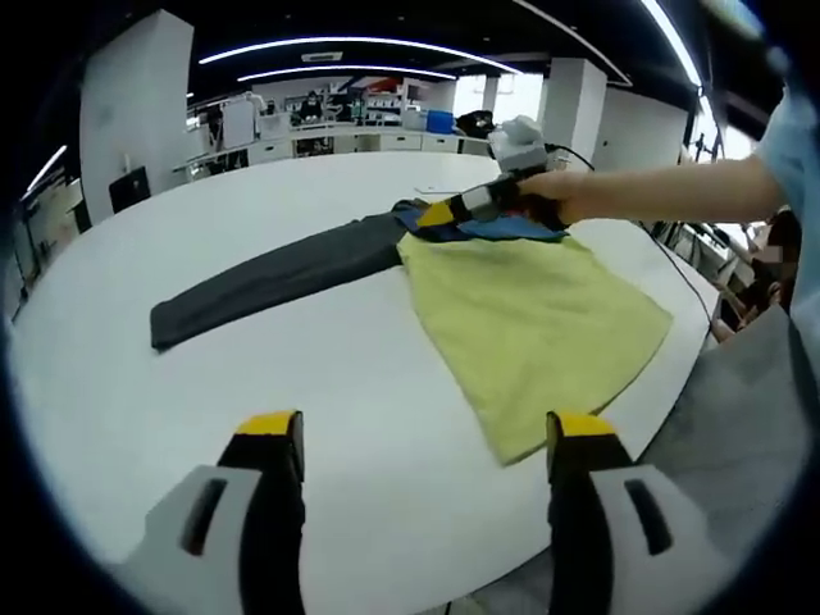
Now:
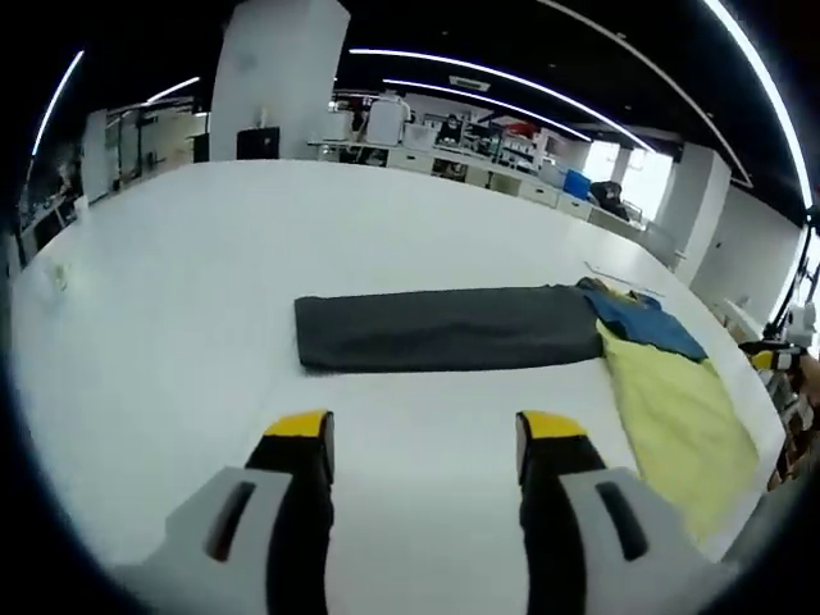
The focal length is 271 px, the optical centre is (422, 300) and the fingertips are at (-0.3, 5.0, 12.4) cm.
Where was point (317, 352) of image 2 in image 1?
[164, 335]
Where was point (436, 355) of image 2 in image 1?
[244, 304]
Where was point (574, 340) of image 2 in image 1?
[362, 258]
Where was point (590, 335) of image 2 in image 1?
[385, 248]
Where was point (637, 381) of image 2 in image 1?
[439, 275]
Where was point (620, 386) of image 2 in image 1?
[413, 284]
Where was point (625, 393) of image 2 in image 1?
[420, 289]
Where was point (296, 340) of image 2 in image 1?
[151, 334]
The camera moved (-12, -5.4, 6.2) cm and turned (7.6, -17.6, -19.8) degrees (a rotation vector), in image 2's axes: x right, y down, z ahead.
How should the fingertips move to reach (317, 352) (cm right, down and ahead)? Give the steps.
In image 1: (164, 335)
Lens distortion: too large to triangulate
Depth by eye ≈ 19.0 cm
Right of the camera ≈ -7.8 cm
Down from the camera ≈ 3.9 cm
From the fingertips = (right, down, depth) − fingertips = (-7.8, 3.9, 19.0) − (-0.3, 5.0, 12.4) = (-7.5, -1.1, 6.6) cm
Between the fingers? no
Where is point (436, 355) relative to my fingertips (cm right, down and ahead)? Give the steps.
In image 1: (244, 304)
Lens distortion: too large to triangulate
Depth by eye ≈ 21.2 cm
Right of the camera = (x − centre x) × depth / focal length = (436 − 422) × 21.2 / 271 = 1.1 cm
Down from the camera = (y − centre y) × depth / focal length = (355 − 300) × 21.2 / 271 = 4.3 cm
From the fingertips = (right, down, depth) − fingertips = (1.1, 4.3, 21.2) − (-0.3, 5.0, 12.4) = (1.4, -0.7, 8.8) cm
Between the fingers? no
